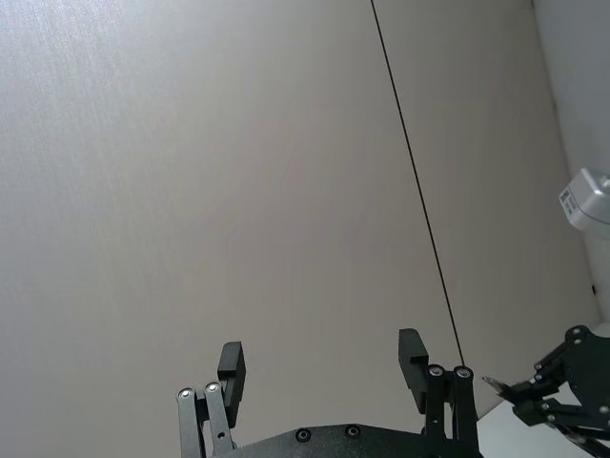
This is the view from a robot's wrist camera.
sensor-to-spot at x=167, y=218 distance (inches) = 15.4
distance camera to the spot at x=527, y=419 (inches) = 12.0
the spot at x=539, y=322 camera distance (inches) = 26.6
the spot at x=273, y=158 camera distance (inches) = 18.0
